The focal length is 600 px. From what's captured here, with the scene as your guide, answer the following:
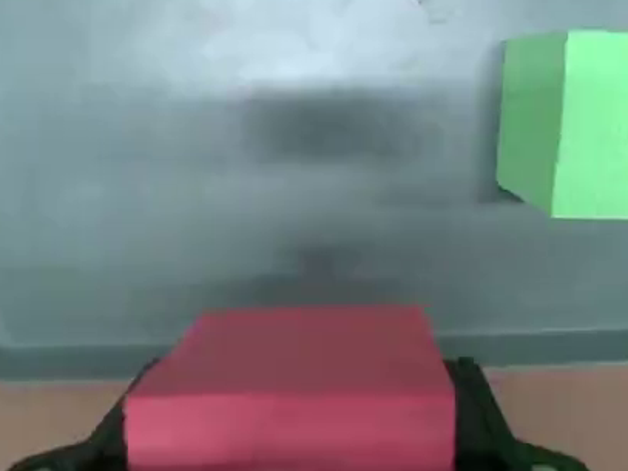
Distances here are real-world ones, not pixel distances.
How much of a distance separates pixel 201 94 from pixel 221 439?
16.9 cm

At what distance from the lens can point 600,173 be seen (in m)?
0.187

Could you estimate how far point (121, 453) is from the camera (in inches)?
4.42

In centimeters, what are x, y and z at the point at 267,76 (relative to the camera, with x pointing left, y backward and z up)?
(1.9, -24.3, 6.6)

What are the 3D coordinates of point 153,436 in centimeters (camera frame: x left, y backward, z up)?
(2.8, -11.0, -3.5)

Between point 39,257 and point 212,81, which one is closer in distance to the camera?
point 212,81

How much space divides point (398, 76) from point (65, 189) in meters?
0.148

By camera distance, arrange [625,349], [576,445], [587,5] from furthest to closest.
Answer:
1. [576,445]
2. [625,349]
3. [587,5]

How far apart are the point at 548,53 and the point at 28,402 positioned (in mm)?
267

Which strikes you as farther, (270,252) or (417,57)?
(270,252)

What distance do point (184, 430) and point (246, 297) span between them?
16.1 cm

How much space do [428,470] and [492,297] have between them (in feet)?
0.567

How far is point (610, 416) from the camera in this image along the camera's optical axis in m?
0.284

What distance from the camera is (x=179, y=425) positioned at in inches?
4.30

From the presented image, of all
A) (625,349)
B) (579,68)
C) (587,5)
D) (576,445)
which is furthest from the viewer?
(576,445)

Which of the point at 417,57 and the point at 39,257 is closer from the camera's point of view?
the point at 417,57

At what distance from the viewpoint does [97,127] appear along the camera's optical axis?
0.823ft

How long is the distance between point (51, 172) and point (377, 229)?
140 mm

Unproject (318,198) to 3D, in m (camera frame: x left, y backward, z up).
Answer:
(-0.002, -0.257, 0.016)

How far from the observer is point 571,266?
0.865 ft

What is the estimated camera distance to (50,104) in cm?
24.9

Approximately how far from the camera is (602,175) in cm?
18.7

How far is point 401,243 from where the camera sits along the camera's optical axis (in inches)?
10.31
